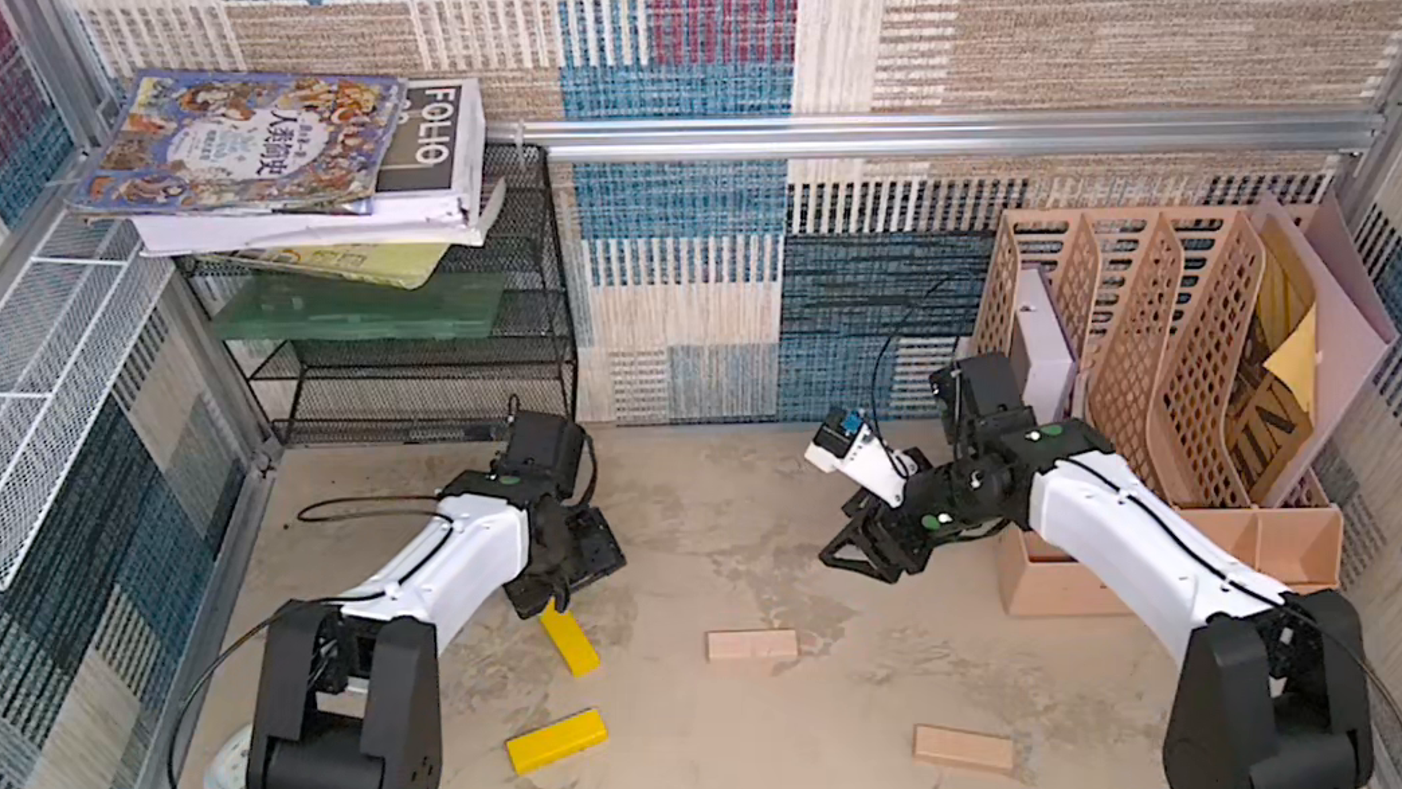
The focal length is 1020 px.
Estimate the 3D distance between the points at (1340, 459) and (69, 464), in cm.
117.6
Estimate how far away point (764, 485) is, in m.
1.179
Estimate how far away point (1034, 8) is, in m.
0.887
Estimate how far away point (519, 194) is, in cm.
97.2
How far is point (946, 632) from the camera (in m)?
1.052
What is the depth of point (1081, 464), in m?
0.695
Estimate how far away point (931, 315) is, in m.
1.162
